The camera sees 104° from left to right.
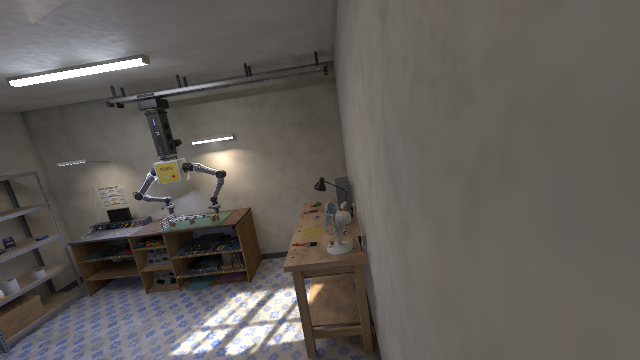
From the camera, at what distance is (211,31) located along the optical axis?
5.828 feet

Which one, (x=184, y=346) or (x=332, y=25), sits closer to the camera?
(x=332, y=25)

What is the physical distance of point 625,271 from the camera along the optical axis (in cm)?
14.5

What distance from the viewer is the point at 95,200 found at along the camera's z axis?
3.688 meters

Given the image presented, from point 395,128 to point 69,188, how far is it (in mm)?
4894

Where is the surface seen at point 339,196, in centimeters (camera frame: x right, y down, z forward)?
(21.4, 18.1, 276.7)

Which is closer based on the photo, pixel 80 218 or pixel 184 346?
pixel 184 346

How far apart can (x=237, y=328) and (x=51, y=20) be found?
8.814 ft

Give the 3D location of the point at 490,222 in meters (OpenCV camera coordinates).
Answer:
(0.183, 0.046, 0.270)

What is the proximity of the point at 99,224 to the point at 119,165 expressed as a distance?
0.921m

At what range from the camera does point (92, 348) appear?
254.3 centimetres

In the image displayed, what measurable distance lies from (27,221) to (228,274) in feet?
8.999

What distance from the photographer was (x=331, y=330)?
6.711 ft

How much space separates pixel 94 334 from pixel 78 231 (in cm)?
184.5

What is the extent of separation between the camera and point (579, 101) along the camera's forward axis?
0.158 m

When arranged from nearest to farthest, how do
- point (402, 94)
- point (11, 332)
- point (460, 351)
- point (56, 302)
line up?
point (460, 351) < point (402, 94) < point (11, 332) < point (56, 302)

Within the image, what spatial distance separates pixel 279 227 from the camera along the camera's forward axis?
3685 mm

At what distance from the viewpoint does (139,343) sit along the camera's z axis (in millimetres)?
2517

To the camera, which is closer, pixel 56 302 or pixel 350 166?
pixel 350 166

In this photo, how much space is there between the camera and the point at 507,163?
232 millimetres

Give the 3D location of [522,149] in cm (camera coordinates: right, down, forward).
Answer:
(17.0, -2.6, 21.1)

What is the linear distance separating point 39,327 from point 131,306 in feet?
3.325

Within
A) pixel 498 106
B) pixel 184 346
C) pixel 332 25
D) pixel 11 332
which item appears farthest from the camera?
pixel 11 332
